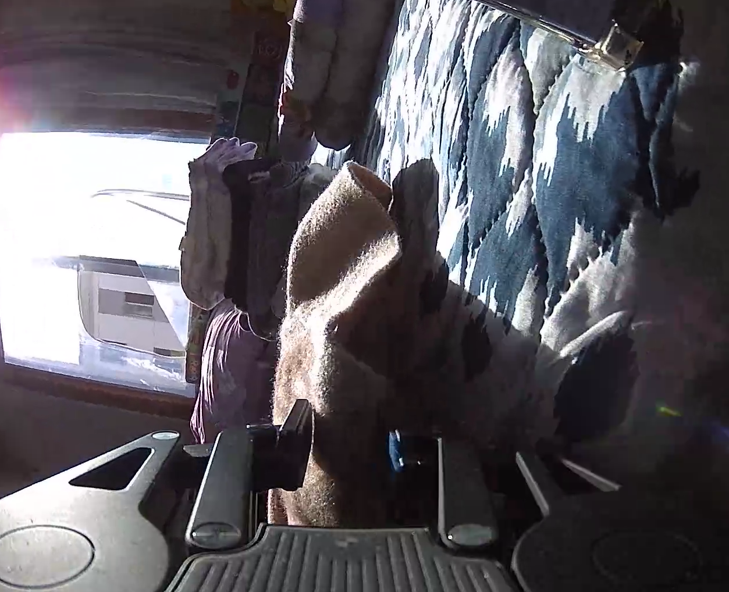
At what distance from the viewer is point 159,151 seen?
5.768 ft

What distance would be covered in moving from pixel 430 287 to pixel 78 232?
7.096ft

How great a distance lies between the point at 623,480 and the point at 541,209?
0.078 metres

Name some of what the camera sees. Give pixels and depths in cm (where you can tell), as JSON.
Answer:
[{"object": "quilt", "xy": [523, 146], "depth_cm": 12.7}, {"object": "window", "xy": [87, 239]}]

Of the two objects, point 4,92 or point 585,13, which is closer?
point 585,13

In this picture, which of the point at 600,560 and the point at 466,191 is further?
the point at 466,191

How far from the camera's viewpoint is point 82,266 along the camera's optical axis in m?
1.818

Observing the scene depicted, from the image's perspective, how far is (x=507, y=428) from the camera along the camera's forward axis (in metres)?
0.120

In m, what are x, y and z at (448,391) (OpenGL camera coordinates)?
(0.031, -0.035, -0.156)

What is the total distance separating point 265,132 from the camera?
1751 millimetres

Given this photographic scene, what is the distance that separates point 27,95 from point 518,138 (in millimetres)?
2287

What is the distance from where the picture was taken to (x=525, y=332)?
0.121m

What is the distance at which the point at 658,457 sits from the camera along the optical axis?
0.243 ft

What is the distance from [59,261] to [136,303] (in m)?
0.491

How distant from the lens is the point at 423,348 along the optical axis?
0.169 metres

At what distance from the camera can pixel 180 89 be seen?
62.23 inches

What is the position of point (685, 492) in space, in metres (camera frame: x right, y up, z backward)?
(0.067, -0.040, -0.064)
